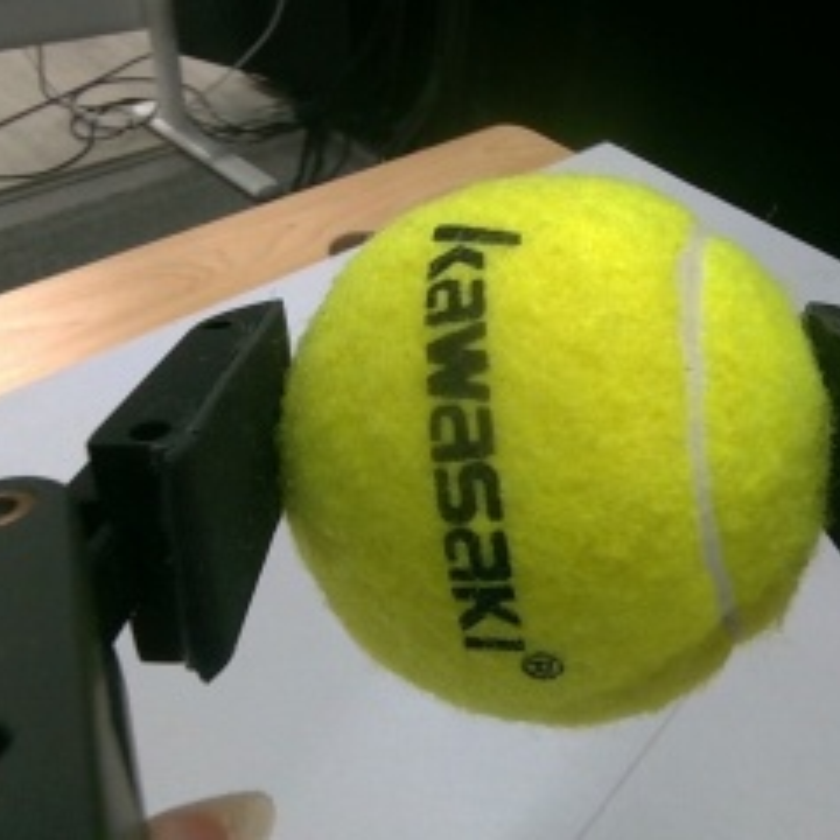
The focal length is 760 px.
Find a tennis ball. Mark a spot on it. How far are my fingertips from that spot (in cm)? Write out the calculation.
Where the fingertips would meet: pixel (526, 387), depth ≈ 10.8 cm
Tennis ball: pixel (558, 404), depth ≈ 6.2 cm
Ahead = object depth - fingertip depth = 6.2 - 10.8 = -4.6 cm
Right of the fingertips ≈ 0.1 cm
Down from the fingertips ≈ 0.3 cm
Total distance = √(ahead² + right² + down²) = √((-4.6)² + 0.1² + 0.3²) = 4.6 cm
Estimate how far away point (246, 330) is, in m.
0.090
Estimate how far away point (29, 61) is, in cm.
221.9
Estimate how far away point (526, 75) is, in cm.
158.0
